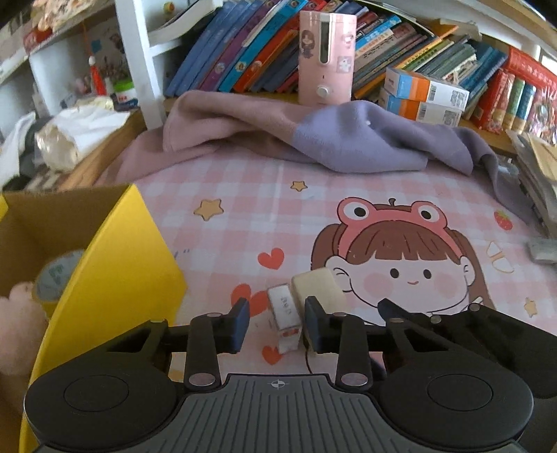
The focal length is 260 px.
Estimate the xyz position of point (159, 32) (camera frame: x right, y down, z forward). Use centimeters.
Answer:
(-20.2, -34.8, 29.4)

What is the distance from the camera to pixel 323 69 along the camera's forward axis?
30.6 cm

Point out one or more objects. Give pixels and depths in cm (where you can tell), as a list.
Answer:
- wooden shelf (494,139)
- cream eraser (318,288)
- small white box (285,315)
- white upright post (139,66): 31.3 cm
- counter (244,195): 30.3 cm

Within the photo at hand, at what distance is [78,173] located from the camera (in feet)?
0.99

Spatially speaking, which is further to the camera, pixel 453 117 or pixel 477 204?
pixel 453 117

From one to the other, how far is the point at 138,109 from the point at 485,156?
0.63 metres

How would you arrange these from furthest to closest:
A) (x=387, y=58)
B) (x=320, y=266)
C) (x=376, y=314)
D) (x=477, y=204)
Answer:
(x=387, y=58) > (x=477, y=204) > (x=320, y=266) > (x=376, y=314)

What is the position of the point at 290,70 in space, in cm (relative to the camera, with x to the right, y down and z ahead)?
(1.9, -29.4, 38.0)

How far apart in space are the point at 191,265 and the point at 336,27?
346mm

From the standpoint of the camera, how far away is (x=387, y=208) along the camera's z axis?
11.22 inches

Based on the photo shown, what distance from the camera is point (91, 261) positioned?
106mm

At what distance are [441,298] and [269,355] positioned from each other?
0.552 feet

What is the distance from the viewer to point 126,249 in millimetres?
136

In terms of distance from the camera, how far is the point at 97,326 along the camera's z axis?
10.9 cm

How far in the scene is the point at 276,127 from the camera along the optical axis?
29.8 centimetres

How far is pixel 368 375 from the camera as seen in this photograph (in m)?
0.06

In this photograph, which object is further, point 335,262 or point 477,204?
point 477,204

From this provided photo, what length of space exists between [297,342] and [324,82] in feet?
1.11
